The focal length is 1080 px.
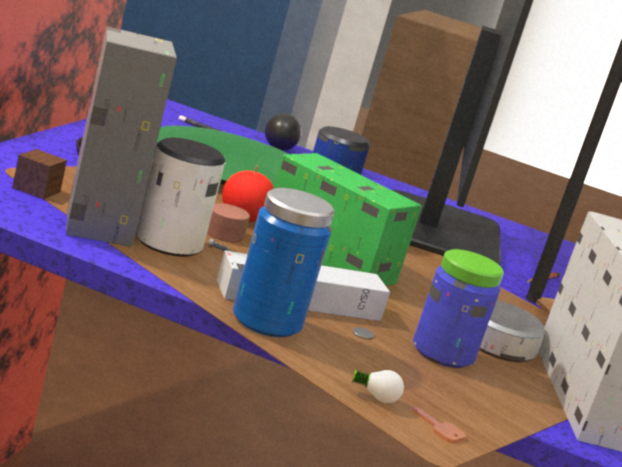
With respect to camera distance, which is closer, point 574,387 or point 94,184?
point 574,387

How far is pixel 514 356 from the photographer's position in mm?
1120

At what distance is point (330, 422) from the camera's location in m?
2.428

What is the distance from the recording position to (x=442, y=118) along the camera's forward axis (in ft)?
12.513

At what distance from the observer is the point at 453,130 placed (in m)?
1.429

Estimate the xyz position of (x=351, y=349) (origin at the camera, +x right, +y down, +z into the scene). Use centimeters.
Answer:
(3.9, 11.2, 104.4)

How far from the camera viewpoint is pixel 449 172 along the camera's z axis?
4.742 ft

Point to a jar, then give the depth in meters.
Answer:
(283, 262), 0.991 meters

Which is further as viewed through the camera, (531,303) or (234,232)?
(531,303)

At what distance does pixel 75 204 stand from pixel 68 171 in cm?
20.9

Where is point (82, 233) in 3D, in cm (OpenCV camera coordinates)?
(-23.6, 0.0, 111.9)

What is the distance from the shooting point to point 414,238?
4.588ft

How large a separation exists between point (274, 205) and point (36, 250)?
26.8cm

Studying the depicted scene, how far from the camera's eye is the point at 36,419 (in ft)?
6.935

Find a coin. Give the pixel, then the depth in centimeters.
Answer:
(363,333), 108.4 centimeters

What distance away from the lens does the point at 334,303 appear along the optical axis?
3.635 feet

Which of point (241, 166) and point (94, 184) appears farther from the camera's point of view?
point (241, 166)

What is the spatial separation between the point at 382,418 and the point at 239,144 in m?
0.730

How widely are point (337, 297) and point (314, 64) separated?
6.121 ft
